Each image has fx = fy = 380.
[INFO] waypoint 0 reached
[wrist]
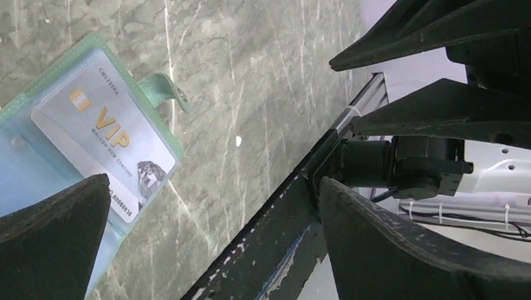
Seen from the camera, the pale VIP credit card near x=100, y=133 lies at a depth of 20.2 centimeters.
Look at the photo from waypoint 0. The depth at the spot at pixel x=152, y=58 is 25.2 centimeters.
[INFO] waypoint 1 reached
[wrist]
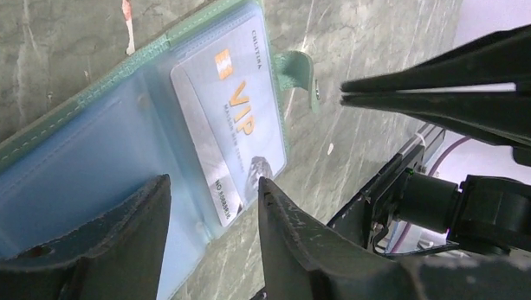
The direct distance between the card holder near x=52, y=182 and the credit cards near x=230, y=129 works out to 7.8 centimeters.
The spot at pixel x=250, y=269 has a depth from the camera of 23.8 centimeters.
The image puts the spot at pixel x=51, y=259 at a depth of 6.5 centimeters.
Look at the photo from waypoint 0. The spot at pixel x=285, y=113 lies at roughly 41.0 centimeters from the camera.
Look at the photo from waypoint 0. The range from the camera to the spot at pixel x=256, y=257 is 35.6 centimeters.
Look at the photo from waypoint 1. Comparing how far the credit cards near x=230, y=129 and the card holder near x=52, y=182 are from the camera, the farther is the credit cards.
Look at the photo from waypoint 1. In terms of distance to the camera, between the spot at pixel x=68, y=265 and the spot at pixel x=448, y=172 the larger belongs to the spot at pixel x=448, y=172.
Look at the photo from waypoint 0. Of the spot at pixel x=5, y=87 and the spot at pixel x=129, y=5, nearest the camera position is the spot at pixel x=5, y=87.
